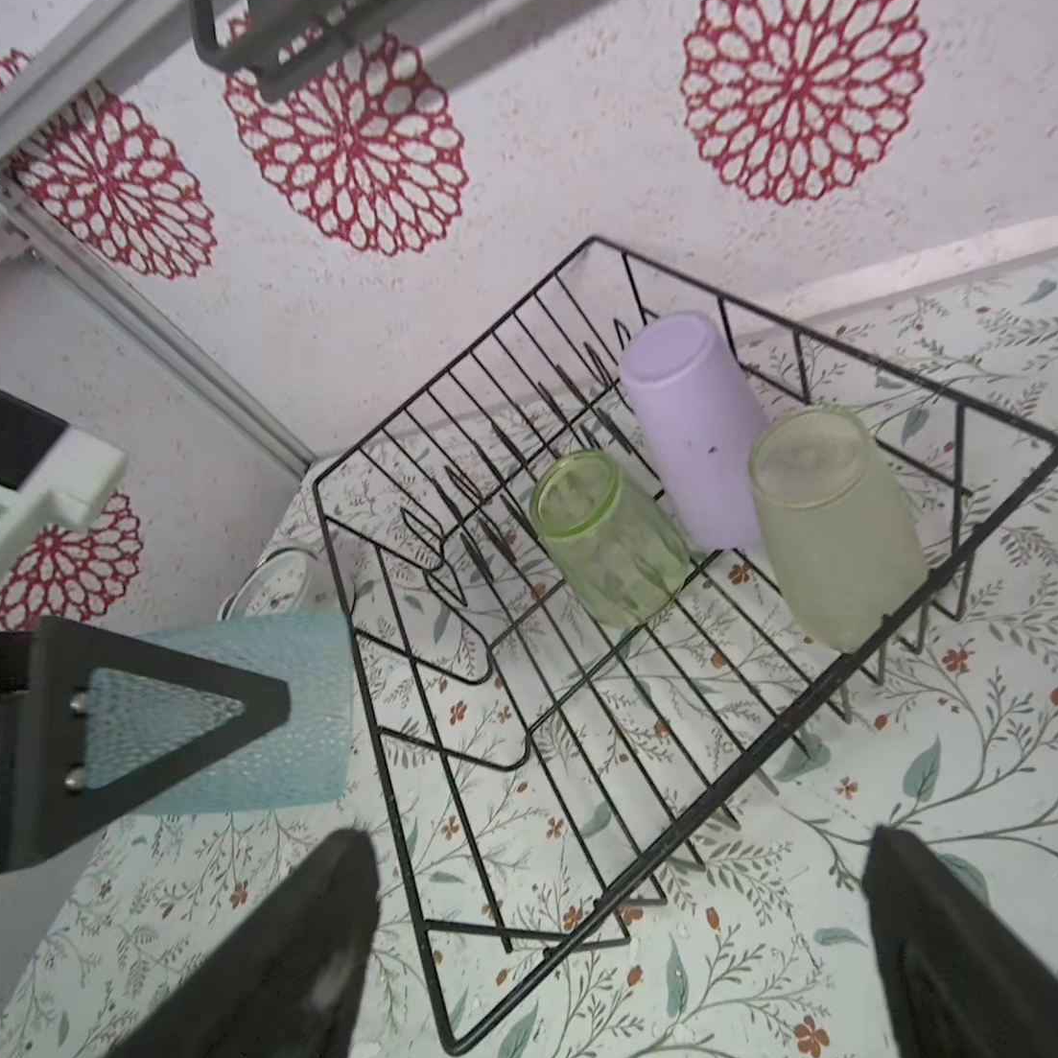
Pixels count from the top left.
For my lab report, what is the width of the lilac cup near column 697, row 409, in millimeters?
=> The lilac cup near column 697, row 409 has a width of 69 mm.
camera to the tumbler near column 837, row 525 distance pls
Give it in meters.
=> From the viewpoint of this photo, the tumbler near column 837, row 525 is 0.283 m away.
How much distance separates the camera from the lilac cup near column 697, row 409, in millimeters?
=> From the lens, the lilac cup near column 697, row 409 is about 358 mm away.
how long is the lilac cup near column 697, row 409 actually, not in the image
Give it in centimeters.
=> The object referred to as the lilac cup near column 697, row 409 is roughly 14.7 cm long.
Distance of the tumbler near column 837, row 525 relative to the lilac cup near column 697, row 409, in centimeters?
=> The straight-line distance between the lilac cup near column 697, row 409 and the tumbler near column 837, row 525 is 10.8 cm.
